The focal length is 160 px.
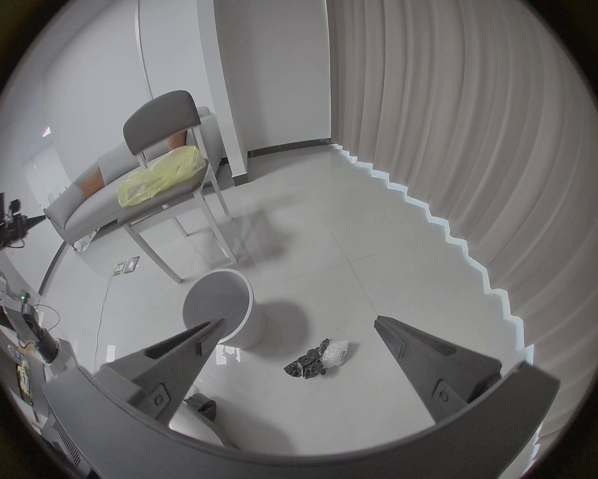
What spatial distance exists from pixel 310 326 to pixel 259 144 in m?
2.00

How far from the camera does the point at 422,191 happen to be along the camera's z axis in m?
0.92

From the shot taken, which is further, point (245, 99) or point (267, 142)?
point (267, 142)

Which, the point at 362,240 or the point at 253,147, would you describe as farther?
the point at 253,147

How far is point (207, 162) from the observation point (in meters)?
0.68

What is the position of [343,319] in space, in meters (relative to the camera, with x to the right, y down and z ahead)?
(0.166, 0.298, 0.564)

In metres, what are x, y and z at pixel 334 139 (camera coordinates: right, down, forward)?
(0.461, -1.320, 1.882)

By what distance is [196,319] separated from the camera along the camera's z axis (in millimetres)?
427

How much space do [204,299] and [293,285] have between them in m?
0.36

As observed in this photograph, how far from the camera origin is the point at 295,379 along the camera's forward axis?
0.43 meters

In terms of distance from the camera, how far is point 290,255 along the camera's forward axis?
0.79m

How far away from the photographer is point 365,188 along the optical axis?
46.41 inches

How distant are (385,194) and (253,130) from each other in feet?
5.30

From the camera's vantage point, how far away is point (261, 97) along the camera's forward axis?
4.624 feet

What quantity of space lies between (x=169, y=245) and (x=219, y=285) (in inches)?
29.91

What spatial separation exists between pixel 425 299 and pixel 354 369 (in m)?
0.42

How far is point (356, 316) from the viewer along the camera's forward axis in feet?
1.86

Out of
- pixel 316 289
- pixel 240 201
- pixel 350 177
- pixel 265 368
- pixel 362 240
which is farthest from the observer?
pixel 350 177

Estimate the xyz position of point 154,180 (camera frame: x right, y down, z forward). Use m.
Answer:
(-0.499, -0.206, 0.421)

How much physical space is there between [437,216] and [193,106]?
4.888ft

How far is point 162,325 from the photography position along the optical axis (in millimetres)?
561

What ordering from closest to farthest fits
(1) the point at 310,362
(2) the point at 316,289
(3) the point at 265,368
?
(1) the point at 310,362
(3) the point at 265,368
(2) the point at 316,289

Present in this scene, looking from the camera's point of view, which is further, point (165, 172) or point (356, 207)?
point (356, 207)
